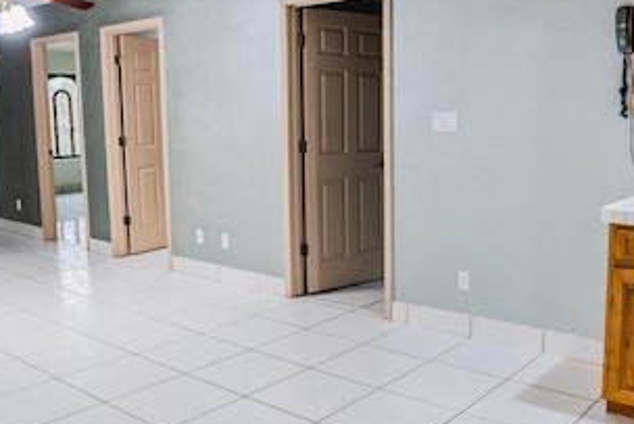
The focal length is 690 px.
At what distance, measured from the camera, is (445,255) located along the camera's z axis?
4082mm

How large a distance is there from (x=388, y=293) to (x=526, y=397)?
1389 mm

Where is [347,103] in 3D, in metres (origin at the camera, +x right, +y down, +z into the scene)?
(0.24, -0.82, 5.16)

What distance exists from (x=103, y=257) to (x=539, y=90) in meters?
4.55

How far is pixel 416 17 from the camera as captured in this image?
4.04 meters

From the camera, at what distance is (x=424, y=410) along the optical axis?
9.94ft

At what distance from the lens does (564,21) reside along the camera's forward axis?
11.2ft

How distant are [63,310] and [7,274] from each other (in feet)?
4.83

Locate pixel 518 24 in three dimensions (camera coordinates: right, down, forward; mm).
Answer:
(1083, -1005, 3597)

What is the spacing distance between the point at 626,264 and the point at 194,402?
202 centimetres

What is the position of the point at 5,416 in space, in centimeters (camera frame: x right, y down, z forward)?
(-137, 91, 317)

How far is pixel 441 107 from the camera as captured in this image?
3990mm

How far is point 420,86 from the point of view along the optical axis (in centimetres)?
408

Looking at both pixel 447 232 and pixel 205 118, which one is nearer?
pixel 447 232

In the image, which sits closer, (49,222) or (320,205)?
(320,205)

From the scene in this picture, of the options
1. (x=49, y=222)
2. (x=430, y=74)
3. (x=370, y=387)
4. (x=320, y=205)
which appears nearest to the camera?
(x=370, y=387)

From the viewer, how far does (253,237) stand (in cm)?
527

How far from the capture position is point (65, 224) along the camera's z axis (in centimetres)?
870

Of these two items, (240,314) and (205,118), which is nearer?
(240,314)

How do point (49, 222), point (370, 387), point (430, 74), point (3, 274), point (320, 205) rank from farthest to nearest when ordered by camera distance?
point (49, 222) → point (3, 274) → point (320, 205) → point (430, 74) → point (370, 387)

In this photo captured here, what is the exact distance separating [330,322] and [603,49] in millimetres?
2290

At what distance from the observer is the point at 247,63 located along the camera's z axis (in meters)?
5.09

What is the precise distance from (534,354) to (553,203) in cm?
83
